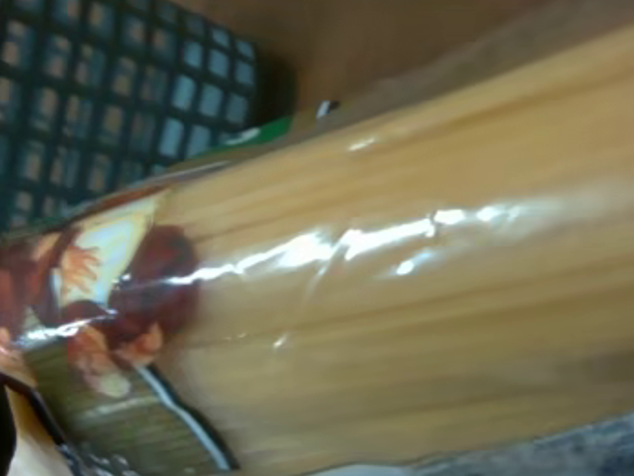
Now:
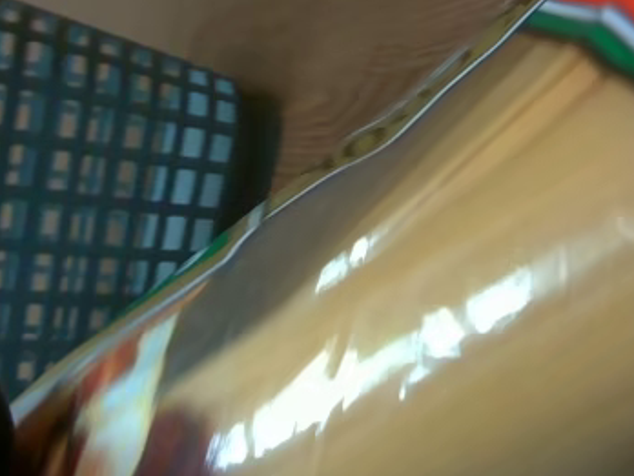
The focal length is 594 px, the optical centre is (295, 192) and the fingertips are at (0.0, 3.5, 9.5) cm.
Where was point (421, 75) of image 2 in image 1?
[449, 51]
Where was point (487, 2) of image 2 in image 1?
out of view
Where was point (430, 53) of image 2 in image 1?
[460, 35]
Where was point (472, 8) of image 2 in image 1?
out of view
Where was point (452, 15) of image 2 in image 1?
out of view
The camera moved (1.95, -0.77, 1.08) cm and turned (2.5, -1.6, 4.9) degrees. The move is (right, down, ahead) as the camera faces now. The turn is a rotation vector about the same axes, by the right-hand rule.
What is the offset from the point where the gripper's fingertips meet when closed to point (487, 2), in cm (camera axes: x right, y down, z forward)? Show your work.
Same point in image 1: out of view, so can't triangulate
Depth by eye ≈ 29.3 cm
Right of the camera = (x - centre x) × depth / focal length = (487 - 295) × 29.3 / 594 = 9.5 cm
Down from the camera = (y - centre y) × depth / focal length = (2 - 192) × 29.3 / 594 = -9.4 cm
From the fingertips = (right, down, depth) - fingertips = (9.5, -9.4, 29.3) - (0.0, 3.5, 9.5) = (9.5, -12.9, 19.8) cm
Between the fingers? no
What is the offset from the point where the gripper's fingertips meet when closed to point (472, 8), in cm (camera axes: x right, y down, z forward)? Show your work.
Same point in image 1: out of view, so can't triangulate
Depth by eye ≈ 30.2 cm
Right of the camera = (x - centre x) × depth / focal length = (472 - 295) × 30.2 / 594 = 9.0 cm
Down from the camera = (y - centre y) × depth / focal length = (8 - 192) × 30.2 / 594 = -9.4 cm
From the fingertips = (right, down, depth) - fingertips = (9.0, -9.4, 30.2) - (0.0, 3.5, 9.5) = (9.0, -12.9, 20.7) cm
Between the fingers? no
